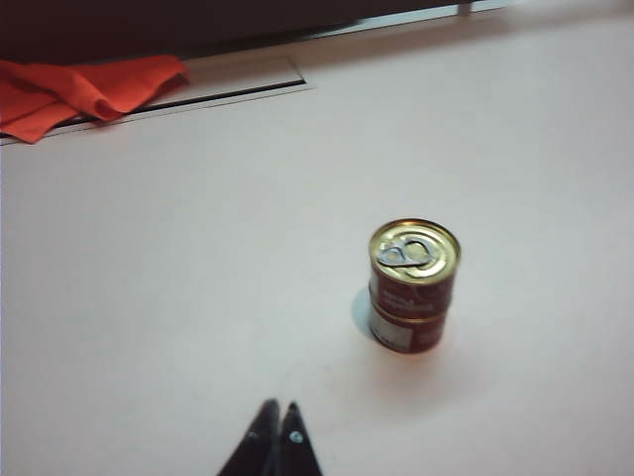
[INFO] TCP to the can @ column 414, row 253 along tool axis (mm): 163
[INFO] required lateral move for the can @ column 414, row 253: right
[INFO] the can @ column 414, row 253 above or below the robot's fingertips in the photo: above
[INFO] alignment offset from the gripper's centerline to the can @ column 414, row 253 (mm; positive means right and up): (60, -56)
